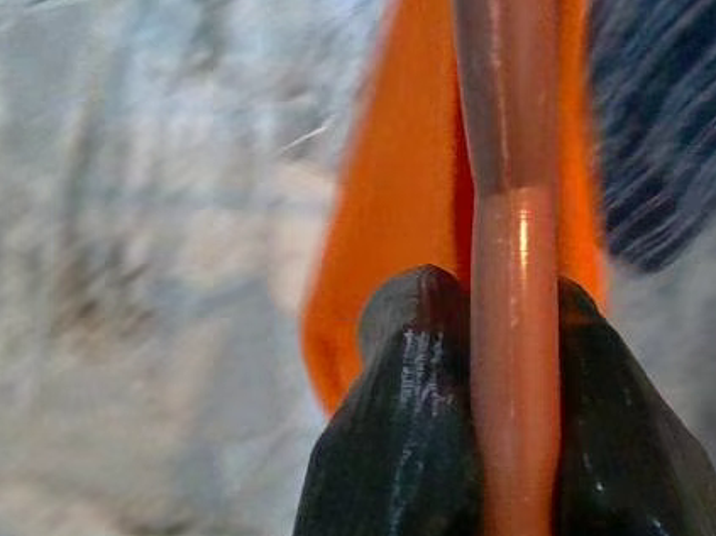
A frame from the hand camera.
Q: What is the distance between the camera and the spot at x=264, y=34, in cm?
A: 110.1cm
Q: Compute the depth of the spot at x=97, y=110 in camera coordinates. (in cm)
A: 107.5cm
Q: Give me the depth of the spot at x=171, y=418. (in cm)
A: 81.2cm
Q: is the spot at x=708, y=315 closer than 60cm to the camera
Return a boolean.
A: False
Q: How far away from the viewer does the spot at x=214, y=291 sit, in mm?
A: 879mm
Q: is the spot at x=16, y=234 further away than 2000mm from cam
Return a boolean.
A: False
